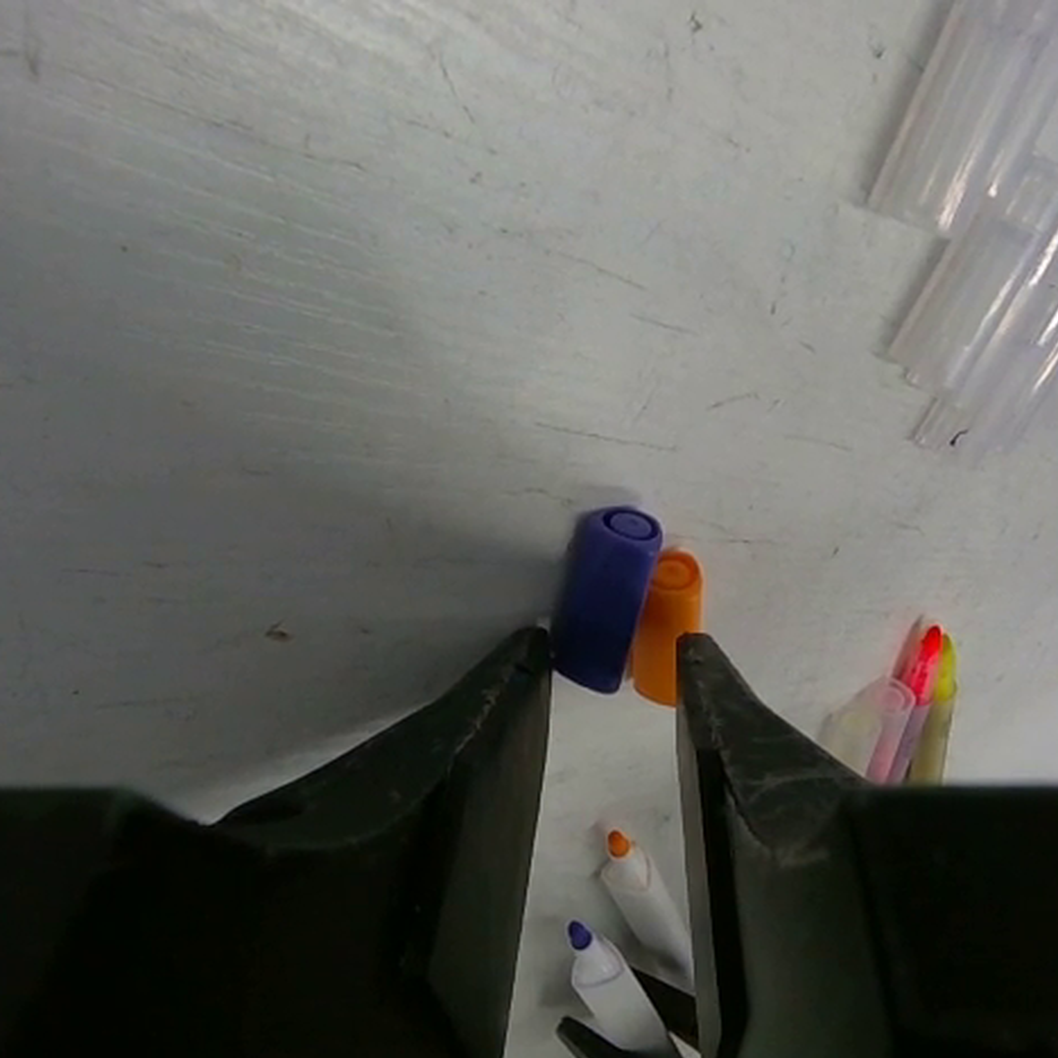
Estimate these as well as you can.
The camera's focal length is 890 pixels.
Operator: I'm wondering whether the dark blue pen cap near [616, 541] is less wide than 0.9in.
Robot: Yes.
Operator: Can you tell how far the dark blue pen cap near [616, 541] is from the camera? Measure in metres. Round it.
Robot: 0.14
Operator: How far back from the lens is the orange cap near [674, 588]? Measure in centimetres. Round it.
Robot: 15
